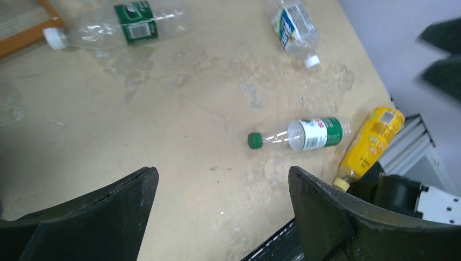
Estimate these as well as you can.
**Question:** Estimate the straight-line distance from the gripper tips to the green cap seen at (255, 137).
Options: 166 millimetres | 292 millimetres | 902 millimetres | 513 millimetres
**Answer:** 292 millimetres

